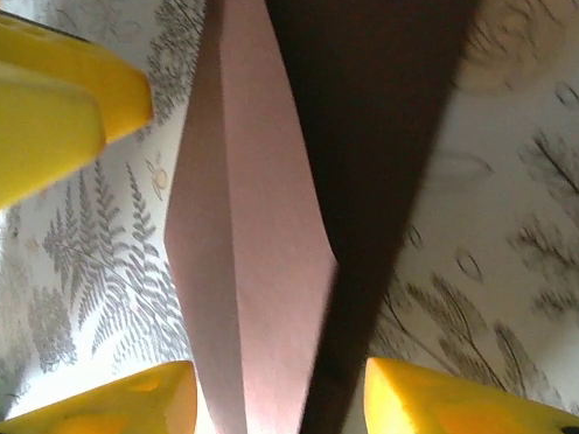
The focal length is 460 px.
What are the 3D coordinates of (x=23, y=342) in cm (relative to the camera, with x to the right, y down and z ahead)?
(-17.4, 8.2, 29.2)

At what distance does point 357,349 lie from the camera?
116mm

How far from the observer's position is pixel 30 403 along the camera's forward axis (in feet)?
0.940

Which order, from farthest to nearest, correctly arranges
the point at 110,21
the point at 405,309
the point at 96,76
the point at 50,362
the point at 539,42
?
the point at 50,362 → the point at 110,21 → the point at 96,76 → the point at 405,309 → the point at 539,42

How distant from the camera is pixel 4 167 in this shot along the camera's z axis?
3.51 inches

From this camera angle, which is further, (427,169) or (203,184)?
(203,184)

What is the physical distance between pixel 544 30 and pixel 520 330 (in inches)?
2.26

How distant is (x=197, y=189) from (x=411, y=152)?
0.076 m

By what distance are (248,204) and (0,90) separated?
2.58 inches

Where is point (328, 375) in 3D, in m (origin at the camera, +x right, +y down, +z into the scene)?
(0.010, 0.042, 0.122)

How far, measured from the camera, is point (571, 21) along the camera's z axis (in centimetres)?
8.2

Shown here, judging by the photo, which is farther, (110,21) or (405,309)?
(110,21)

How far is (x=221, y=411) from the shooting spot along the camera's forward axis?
153 millimetres

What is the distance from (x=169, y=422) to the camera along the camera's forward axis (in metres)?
0.072

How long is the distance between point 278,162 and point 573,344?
0.073 meters

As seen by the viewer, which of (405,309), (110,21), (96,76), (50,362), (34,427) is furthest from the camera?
(50,362)

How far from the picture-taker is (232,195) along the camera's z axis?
13.5 cm

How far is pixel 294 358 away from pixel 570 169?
0.251 feet

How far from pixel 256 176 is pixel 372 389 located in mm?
62

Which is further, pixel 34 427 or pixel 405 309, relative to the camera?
pixel 405 309

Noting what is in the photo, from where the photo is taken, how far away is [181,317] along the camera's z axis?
16.9cm

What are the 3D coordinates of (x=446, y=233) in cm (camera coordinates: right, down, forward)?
(3.4, 0.4, 10.0)

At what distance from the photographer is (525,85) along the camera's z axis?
0.088 meters
